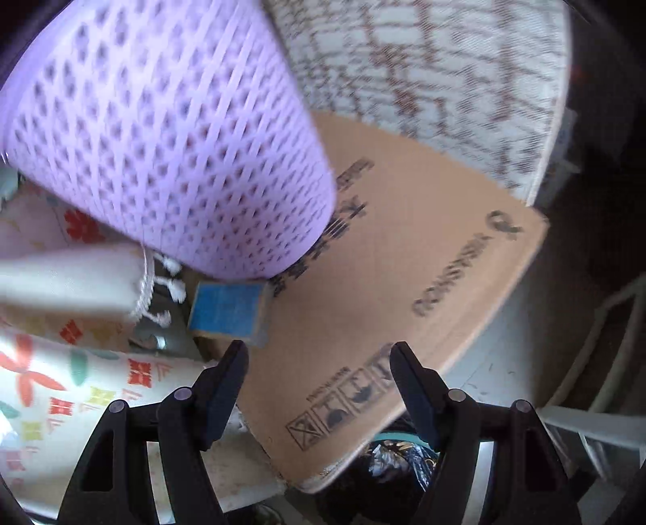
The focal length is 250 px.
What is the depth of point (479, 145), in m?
0.206
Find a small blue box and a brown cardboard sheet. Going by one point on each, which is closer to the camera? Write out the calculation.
Small blue box: at (227, 309), depth ≈ 21.6 cm
Brown cardboard sheet: at (403, 263), depth ≈ 18.9 cm
Compare the depths: 18.9 < 21.6
Answer: brown cardboard sheet
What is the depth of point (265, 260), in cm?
20.7
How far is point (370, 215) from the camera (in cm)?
21.8
